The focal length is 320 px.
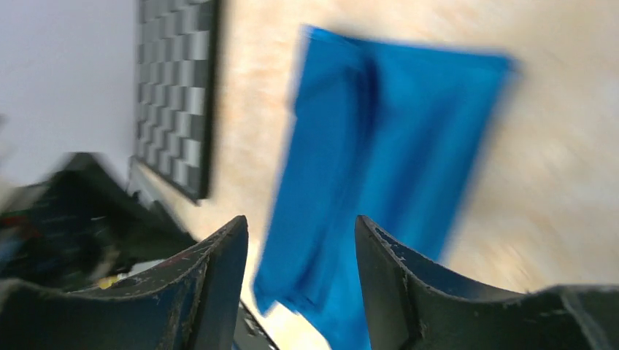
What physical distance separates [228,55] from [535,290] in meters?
0.376

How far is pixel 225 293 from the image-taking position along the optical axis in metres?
0.106

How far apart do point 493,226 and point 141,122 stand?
61.0 centimetres

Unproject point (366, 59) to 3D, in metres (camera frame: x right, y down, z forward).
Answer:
(0.041, -0.086, 0.229)

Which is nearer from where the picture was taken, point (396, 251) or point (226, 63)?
point (396, 251)

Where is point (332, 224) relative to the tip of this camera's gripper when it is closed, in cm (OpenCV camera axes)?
(2.3, 2.0, 12.0)

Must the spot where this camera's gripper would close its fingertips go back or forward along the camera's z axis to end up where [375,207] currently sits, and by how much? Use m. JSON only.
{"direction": "forward", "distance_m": 0.087}

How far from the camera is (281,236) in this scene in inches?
12.37

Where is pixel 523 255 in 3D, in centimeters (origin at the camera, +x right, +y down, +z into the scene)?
(11.6, 4.2, 16.9)

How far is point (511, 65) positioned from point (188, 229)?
18.87 inches

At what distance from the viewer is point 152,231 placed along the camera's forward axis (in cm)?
24.0

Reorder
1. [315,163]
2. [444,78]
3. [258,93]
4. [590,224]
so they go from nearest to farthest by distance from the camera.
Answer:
1. [590,224]
2. [444,78]
3. [315,163]
4. [258,93]

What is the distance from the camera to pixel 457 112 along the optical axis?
0.186 metres

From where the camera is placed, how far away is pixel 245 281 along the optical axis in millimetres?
386

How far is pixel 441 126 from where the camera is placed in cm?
19.4

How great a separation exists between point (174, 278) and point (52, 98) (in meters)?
0.732

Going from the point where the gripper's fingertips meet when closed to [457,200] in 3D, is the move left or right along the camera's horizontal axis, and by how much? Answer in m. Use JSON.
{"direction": "right", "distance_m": 0.094}

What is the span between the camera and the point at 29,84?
22.83 inches

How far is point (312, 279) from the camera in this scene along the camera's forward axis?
11.36 inches

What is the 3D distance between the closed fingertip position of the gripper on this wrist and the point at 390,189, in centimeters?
9.9

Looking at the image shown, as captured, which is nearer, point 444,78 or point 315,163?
point 444,78

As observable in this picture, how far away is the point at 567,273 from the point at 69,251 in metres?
0.296

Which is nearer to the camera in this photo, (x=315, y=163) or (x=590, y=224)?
(x=590, y=224)

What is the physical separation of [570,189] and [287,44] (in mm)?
253

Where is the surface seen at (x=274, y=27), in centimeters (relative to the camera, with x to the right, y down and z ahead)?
(-3.5, -15.2, 31.8)

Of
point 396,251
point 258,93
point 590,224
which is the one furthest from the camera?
point 258,93

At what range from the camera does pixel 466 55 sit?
0.181 meters
